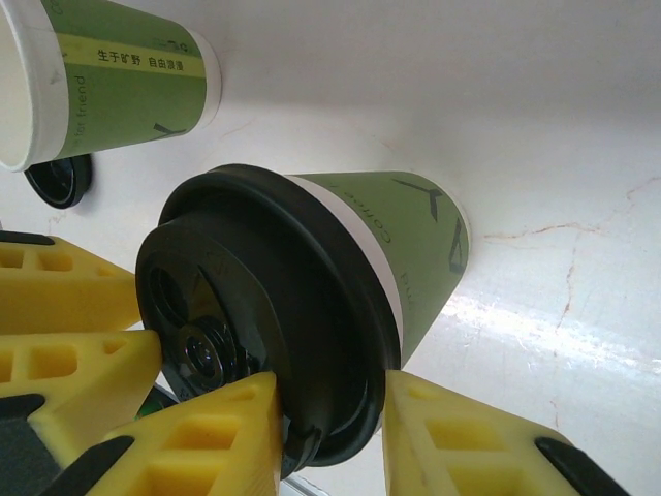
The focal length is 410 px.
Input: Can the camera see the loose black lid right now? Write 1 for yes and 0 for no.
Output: 1
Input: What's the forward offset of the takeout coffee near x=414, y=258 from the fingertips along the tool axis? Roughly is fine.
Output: Approximately 4 cm.
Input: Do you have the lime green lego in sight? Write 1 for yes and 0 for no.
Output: 0
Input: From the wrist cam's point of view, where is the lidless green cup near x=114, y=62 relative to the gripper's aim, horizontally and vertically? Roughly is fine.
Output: Left: 10 cm; up: 7 cm.
